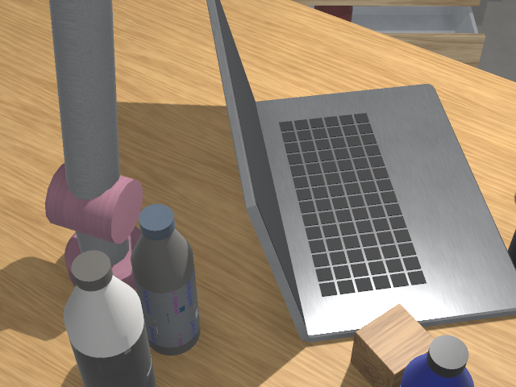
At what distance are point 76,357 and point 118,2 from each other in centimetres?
66.2

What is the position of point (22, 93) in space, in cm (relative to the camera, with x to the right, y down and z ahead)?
(-30.8, -13.1, 107.6)

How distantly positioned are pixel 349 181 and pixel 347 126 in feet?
0.305

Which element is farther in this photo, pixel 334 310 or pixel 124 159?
pixel 124 159

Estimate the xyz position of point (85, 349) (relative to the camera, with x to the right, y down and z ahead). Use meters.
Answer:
(-0.140, 0.127, 0.669)

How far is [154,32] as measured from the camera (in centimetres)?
116.2

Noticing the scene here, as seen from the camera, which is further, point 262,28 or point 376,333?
point 262,28

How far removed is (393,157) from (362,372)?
29.0 cm

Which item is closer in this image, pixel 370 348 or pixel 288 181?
pixel 370 348

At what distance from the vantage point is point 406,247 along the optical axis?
2.917ft

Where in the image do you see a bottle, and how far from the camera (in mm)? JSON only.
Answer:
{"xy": [165, 282], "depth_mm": 724}

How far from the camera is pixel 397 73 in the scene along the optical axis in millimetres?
1102

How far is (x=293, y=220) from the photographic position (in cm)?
91.6

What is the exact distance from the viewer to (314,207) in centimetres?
92.8

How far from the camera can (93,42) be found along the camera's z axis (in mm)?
676

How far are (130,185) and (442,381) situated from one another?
341 mm

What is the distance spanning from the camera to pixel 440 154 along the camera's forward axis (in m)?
0.985

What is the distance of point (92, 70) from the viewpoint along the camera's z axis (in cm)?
69.0
